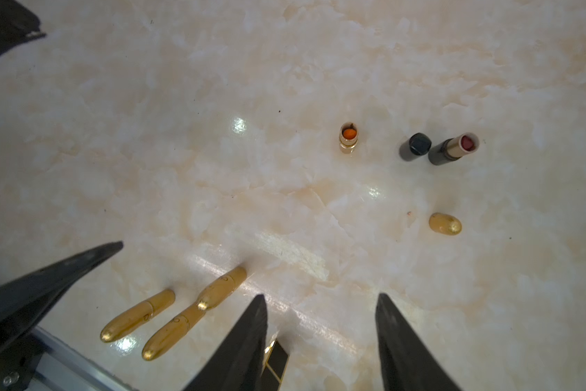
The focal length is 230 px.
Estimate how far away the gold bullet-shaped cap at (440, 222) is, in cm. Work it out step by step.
True size ≈ 3.4 cm
Opposite edges: (429, 219), (461, 229)
Size in the image = √((461 − 429)² + (229 − 219)²) = 34 px
Depth = focal length × true size / size in the image = 230 × 3.4 / 34 = 23.0 cm
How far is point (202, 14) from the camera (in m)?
0.291
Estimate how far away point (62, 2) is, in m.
0.309
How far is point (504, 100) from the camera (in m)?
0.254
